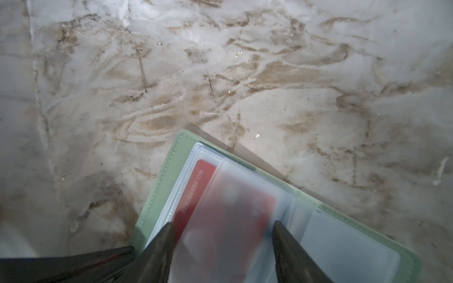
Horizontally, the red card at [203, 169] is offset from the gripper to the left.
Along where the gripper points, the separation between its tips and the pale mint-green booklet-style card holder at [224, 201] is 10 millimetres.
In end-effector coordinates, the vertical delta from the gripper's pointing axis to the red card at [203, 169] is 26 millimetres up.
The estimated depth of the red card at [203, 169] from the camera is 102 millimetres.
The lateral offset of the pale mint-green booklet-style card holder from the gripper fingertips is 2 millimetres right.
